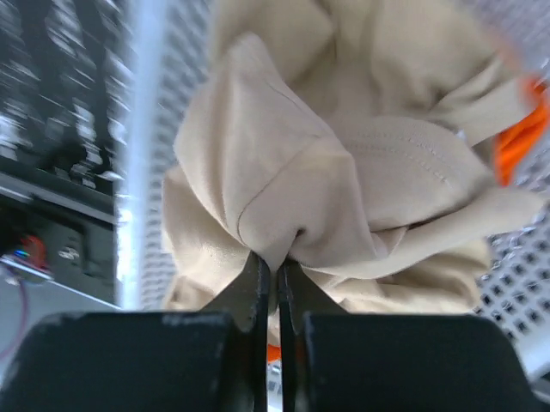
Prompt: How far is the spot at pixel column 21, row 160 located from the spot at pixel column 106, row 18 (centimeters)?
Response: 18.6

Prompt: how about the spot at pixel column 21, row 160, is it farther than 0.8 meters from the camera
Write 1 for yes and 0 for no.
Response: 0

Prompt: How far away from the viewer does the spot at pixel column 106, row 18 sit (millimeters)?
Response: 249

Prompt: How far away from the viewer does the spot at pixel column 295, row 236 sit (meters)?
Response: 0.122

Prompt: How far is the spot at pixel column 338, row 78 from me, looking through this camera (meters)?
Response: 0.198

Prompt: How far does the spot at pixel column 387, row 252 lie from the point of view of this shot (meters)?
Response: 0.139

